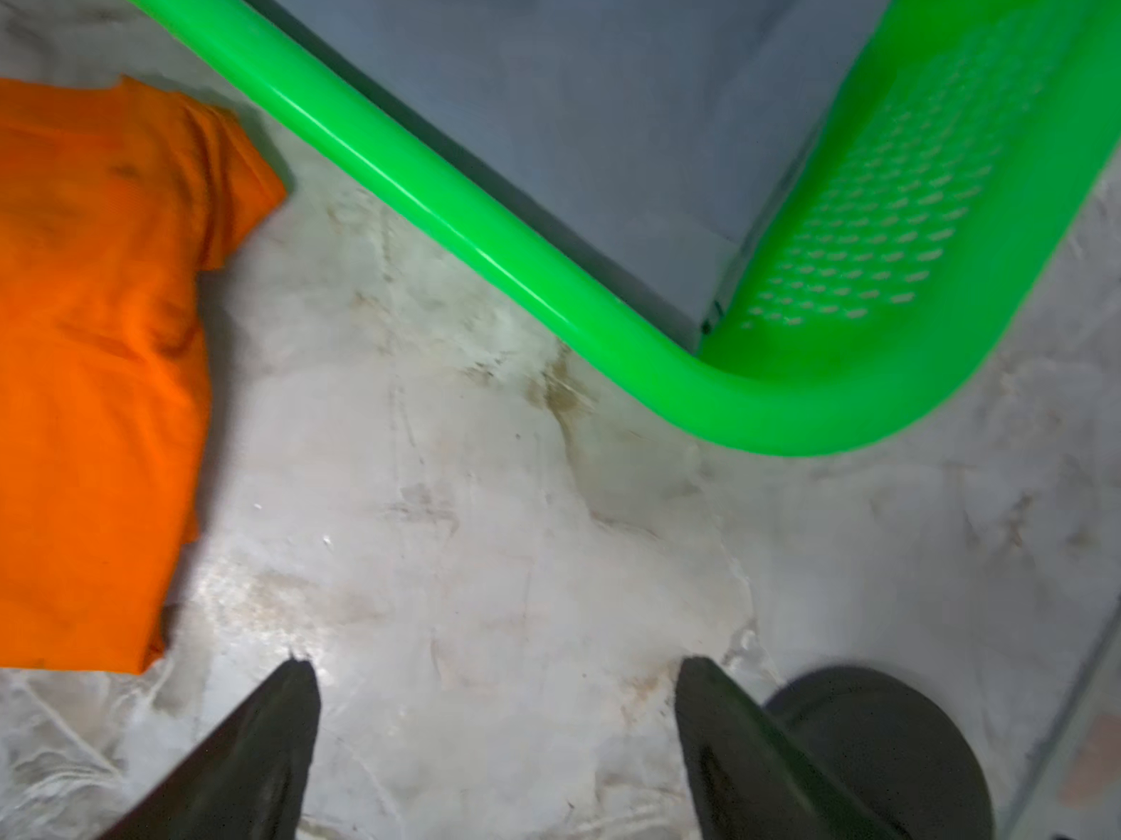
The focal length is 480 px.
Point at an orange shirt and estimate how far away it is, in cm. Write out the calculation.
Location: (28, 225)
Opposite edges: (41, 667), (55, 88)
Apparent size = √((55 − 41)² + (667 − 88)²) = 579 px
Physical size ≈ 22.9 cm
Distance = focal length × physical size ÷ apparent size = 480 × 22.9 ÷ 579 = 19.0 cm
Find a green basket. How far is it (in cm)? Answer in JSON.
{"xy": [996, 88], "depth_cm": 15.6}
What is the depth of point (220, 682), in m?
0.204
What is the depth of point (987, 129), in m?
0.149
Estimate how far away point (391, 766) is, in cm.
20.5
